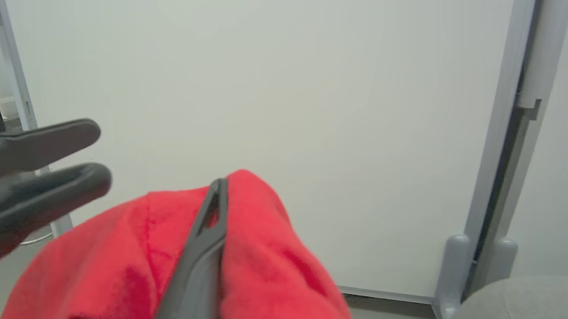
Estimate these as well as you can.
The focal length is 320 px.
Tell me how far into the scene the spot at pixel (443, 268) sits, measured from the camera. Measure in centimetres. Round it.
68 centimetres
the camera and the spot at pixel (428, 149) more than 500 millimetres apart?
yes
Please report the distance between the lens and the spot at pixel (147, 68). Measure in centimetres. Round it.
61 centimetres
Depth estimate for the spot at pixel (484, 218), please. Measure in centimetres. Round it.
64 centimetres
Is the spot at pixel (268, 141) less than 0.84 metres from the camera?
yes
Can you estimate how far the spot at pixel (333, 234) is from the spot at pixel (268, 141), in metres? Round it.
0.24 metres
